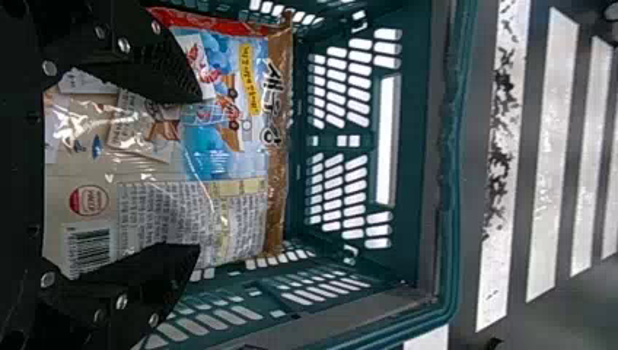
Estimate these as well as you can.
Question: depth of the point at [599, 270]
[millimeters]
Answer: Roughly 3485 millimeters.

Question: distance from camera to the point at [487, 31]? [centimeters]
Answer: Looks like 184.1 centimeters.

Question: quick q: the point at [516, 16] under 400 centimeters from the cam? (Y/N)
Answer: Y.

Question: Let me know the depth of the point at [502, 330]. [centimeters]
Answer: About 226.5 centimeters from the camera.

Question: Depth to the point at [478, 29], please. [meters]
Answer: Around 1.789 meters.

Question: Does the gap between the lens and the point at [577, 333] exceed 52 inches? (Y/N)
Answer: Y.

